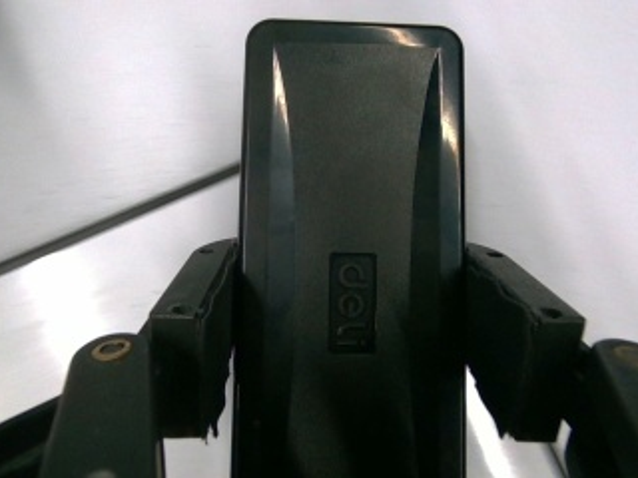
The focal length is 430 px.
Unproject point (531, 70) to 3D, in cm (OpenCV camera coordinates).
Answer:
(6.9, -5.5, 14.3)

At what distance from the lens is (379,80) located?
0.08m

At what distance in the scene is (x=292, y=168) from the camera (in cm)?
8.2

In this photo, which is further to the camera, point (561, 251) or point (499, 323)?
point (561, 251)

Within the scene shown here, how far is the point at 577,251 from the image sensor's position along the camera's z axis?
0.14m

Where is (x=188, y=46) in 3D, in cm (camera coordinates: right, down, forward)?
(-3.9, -5.7, 12.6)

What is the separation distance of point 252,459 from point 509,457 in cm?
8.1

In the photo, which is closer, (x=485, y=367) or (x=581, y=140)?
(x=485, y=367)

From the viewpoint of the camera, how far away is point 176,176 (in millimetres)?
122

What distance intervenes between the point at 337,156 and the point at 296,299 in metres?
0.03

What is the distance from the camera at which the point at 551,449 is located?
0.401ft

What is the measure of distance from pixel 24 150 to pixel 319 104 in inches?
3.47

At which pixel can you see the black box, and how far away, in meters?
(347, 247), 0.082 meters

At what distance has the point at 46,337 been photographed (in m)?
0.11

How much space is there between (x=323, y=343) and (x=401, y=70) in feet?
0.18

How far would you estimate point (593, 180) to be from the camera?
0.14 m

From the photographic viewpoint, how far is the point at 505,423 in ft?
0.23
